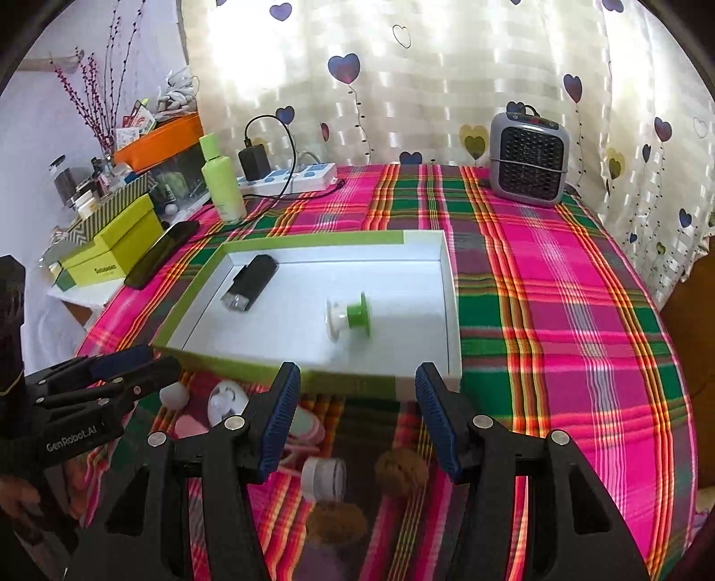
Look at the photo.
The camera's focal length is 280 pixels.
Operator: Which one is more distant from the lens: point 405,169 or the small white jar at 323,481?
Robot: Point 405,169, by depth.
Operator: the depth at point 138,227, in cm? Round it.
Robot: I'd say 39 centimetres.
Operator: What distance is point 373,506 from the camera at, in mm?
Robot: Point 373,506 sits about 125 millimetres away.
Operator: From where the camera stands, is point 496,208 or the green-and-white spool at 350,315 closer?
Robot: The green-and-white spool at 350,315 sits closer.
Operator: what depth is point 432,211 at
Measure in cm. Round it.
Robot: I'd say 33 centimetres.
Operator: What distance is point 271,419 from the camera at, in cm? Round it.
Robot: 8 centimetres, roughly.
